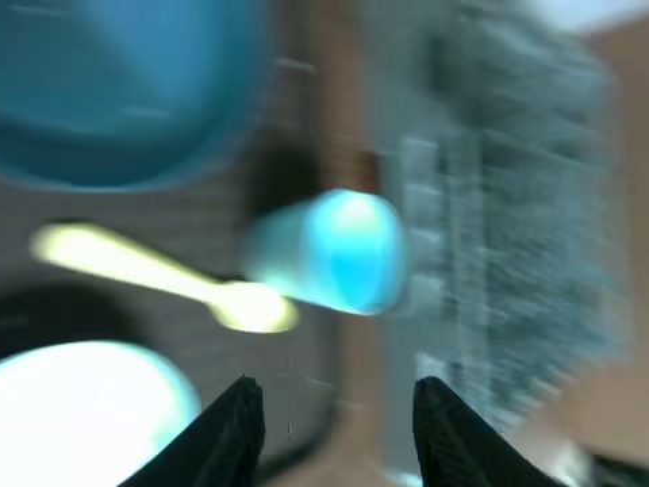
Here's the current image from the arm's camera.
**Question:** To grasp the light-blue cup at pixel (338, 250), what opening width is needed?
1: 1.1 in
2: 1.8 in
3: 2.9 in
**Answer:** 3

